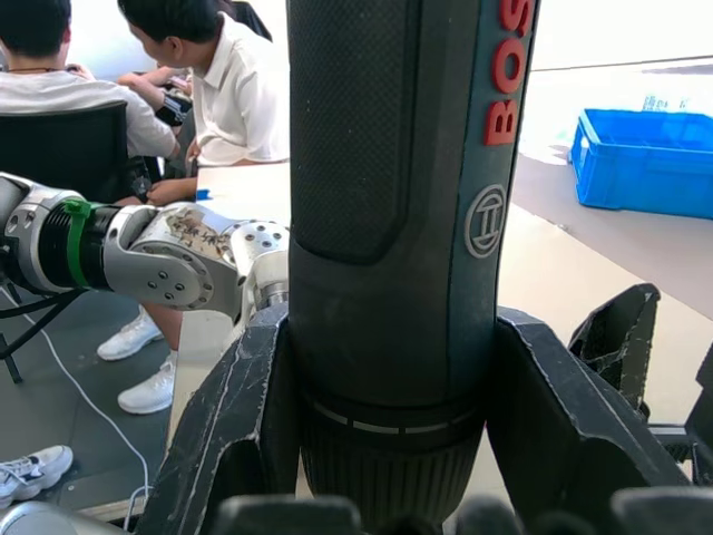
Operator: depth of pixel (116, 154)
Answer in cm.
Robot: The estimated depth of pixel (116, 154) from the camera is 108.8 cm.
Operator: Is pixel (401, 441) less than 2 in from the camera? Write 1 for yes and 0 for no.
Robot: 0
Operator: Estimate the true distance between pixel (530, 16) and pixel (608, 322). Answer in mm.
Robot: Pixel (530, 16) and pixel (608, 322) sit about 98 mm from each other.
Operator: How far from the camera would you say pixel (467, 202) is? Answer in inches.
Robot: Seen from the camera, pixel (467, 202) lies at a depth of 2.4 in.
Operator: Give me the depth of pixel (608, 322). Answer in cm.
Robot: Seen from the camera, pixel (608, 322) lies at a depth of 12.7 cm.
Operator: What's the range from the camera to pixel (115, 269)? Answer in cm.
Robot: The camera is separated from pixel (115, 269) by 25.2 cm.
